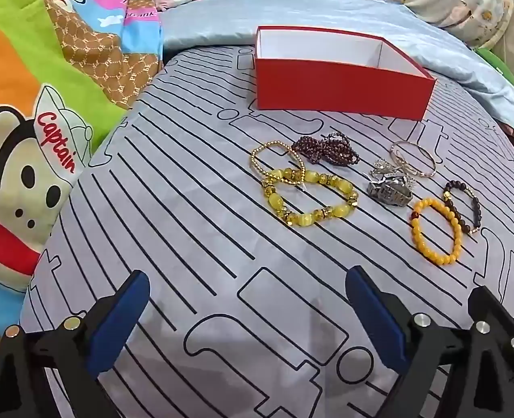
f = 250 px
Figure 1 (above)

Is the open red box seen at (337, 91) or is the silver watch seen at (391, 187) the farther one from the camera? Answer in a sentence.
As for the open red box seen at (337, 91) and the silver watch seen at (391, 187), the farther away is the open red box.
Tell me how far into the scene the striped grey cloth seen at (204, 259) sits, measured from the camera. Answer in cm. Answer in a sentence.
The striped grey cloth seen at (204, 259) is at a depth of 17.6 cm.
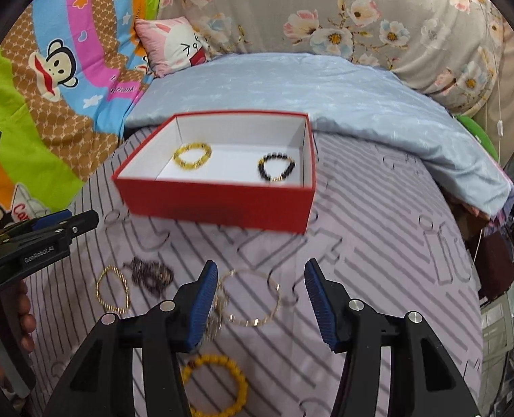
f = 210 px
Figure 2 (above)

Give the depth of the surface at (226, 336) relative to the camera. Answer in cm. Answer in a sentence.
The camera sees the surface at (226, 336) at a depth of 15.6 cm.
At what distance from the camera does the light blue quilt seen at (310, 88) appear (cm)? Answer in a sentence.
In this image, the depth of the light blue quilt seen at (310, 88) is roughly 50.0 cm.
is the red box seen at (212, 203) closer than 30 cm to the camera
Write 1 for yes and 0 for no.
1
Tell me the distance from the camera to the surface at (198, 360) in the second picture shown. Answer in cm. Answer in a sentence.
The surface at (198, 360) in the second picture shown has a depth from the camera of 13.9 cm.
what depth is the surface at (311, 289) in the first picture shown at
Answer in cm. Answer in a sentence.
The range from the camera to the surface at (311, 289) in the first picture shown is 16.0 cm.
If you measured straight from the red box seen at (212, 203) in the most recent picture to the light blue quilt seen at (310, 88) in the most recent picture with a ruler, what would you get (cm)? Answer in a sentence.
The Euclidean distance from the red box seen at (212, 203) in the most recent picture to the light blue quilt seen at (310, 88) in the most recent picture measures 48.2 cm.
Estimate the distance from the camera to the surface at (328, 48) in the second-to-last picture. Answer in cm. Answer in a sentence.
From where the picture was taken, the surface at (328, 48) in the second-to-last picture is about 35.7 cm away.
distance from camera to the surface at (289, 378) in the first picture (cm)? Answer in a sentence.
Relative to the camera, the surface at (289, 378) in the first picture sits at a depth of 12.6 cm.
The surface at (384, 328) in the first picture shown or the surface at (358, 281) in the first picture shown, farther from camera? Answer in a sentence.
Of the pair the surface at (384, 328) in the first picture shown and the surface at (358, 281) in the first picture shown, the one farther out is the surface at (358, 281) in the first picture shown.
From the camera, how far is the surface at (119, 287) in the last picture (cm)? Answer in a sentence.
The surface at (119, 287) in the last picture lies at roughly 18.3 cm from the camera.
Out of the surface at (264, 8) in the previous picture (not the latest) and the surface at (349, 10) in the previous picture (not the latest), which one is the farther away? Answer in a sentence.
Out of the surface at (264, 8) in the previous picture (not the latest) and the surface at (349, 10) in the previous picture (not the latest), the one further from the camera is the surface at (349, 10) in the previous picture (not the latest).
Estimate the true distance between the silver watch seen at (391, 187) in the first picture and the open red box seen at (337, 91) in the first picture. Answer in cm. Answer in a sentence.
The silver watch seen at (391, 187) in the first picture and the open red box seen at (337, 91) in the first picture are 13.4 cm apart.
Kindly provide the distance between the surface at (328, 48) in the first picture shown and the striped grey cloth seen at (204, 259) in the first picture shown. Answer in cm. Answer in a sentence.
The direct distance between the surface at (328, 48) in the first picture shown and the striped grey cloth seen at (204, 259) in the first picture shown works out to 39.9 cm.
